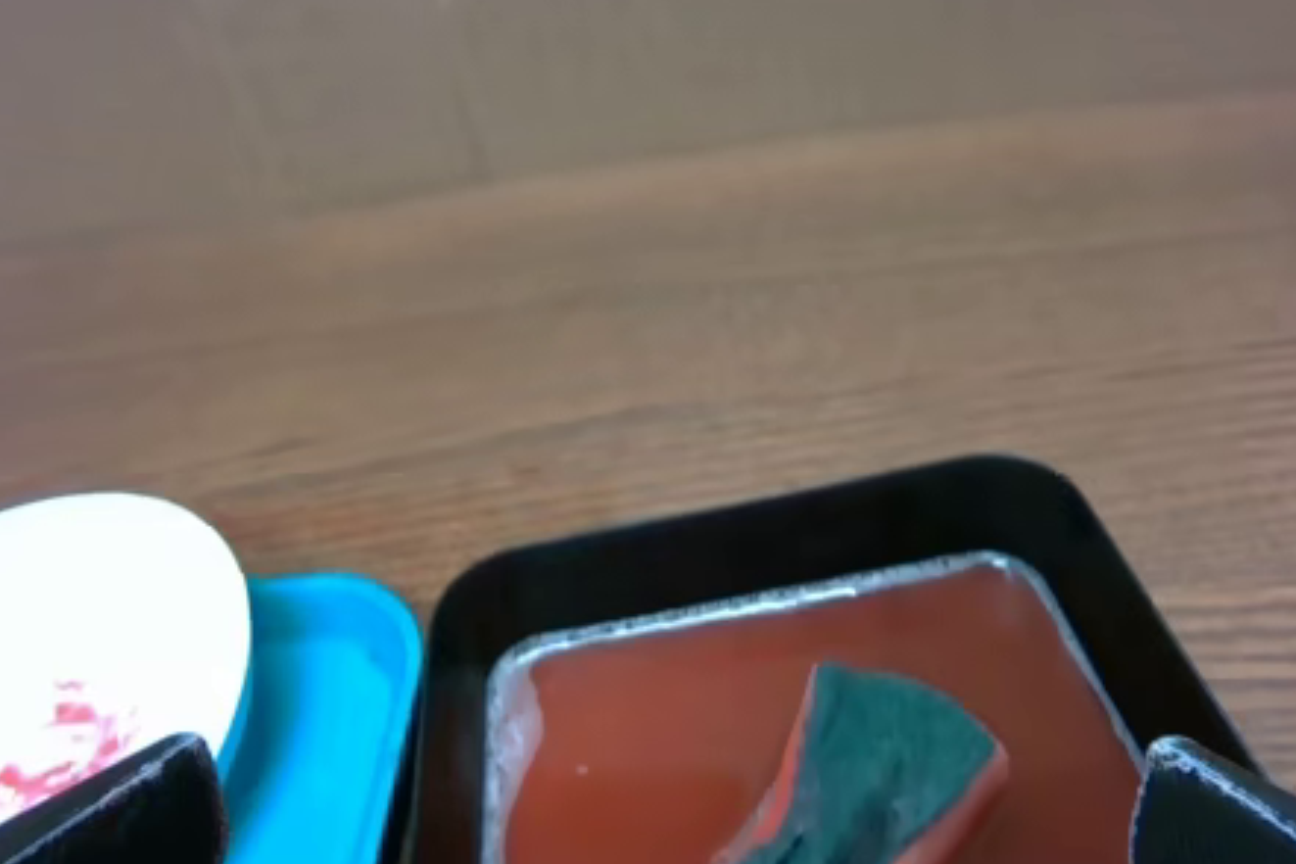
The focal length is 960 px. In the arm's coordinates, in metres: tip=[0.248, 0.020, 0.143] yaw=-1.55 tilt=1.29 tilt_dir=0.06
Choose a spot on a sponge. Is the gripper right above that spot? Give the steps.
Sponge: at (894, 765)
Going straight down, the gripper lands: below the picture
Gap right in the picture ≈ 0.036 m
Gap up in the picture ≈ 0.075 m
Picture right, in the arm's axes = (cos(yaw), sin(yaw)) = (cos(-1.55), sin(-1.55)) = (0.021, -1.000)
Picture up, in the arm's axes = (-sin(yaw), cos(yaw)) = (1.000, 0.021)
Move = gap right * picture right + gap up * picture up = 0.036 * (0.021, -1.000) + 0.075 * (1.000, 0.021) = (0.076, -0.034) m
Target = tip + move = (0.248, 0.020) + (0.076, -0.034) = (0.324, -0.014) m
Distance to move = sqrt(0.076^2 + (-0.034)^2) = 0.083 m
Lined up (within 0.02 m)? 0.083 >= 0.02, so no
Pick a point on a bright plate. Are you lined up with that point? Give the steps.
Bright plate: at (39, 645)
Going straight down, the gripper lands: below the picture
Gap right in the picture ≈ -0.238 m
Gap up in the picture ≈ 0.146 m
Picture right, in the arm's axes = (cos(yaw), sin(yaw)) = (cos(-1.55), sin(-1.55)) = (0.021, -1.000)
Picture up, in the arm's axes = (-sin(yaw), cos(yaw)) = (1.000, 0.021)
Move = gap right * picture right + gap up * picture up = -0.238 * (0.021, -1.000) + 0.146 * (1.000, 0.021) = (0.141, 0.241) m
Target = tip + move = (0.248, 0.020) + (0.141, 0.241) = (0.389, 0.261) m
Distance to move = sqrt(0.141^2 + 0.241^2) = 0.279 m
Lined up (within 0.02 m)? 0.279 >= 0.02, so no
